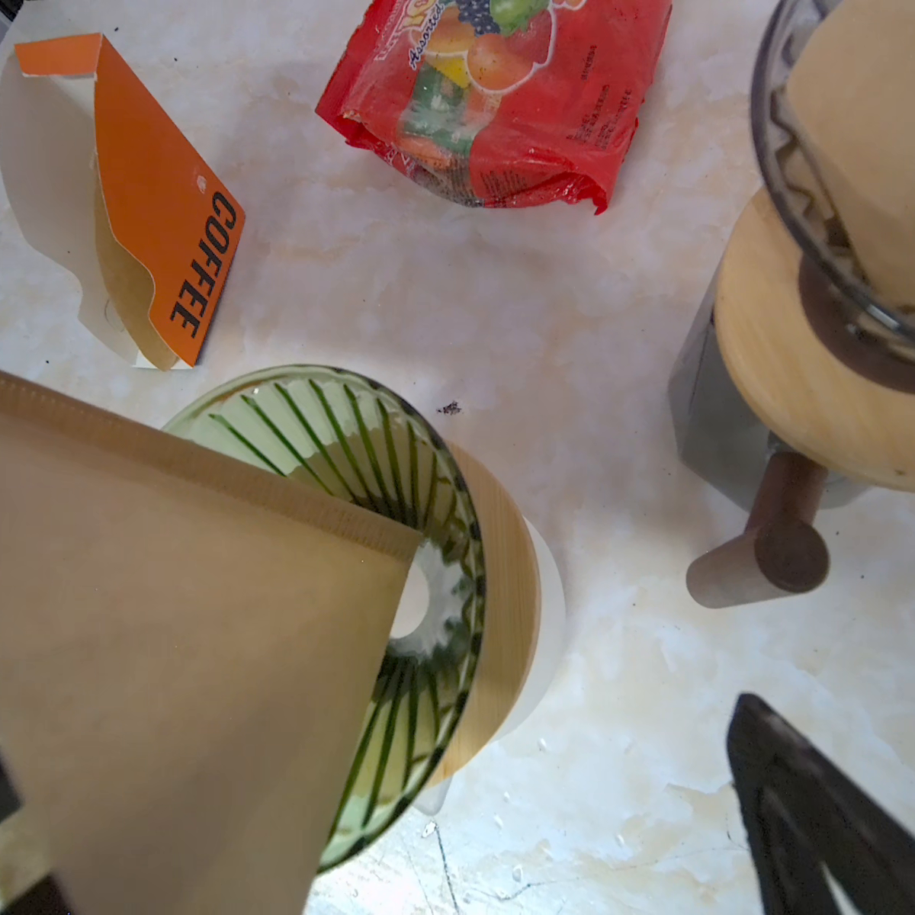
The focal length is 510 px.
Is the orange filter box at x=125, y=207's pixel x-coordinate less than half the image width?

yes

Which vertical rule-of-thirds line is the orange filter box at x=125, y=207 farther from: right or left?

right

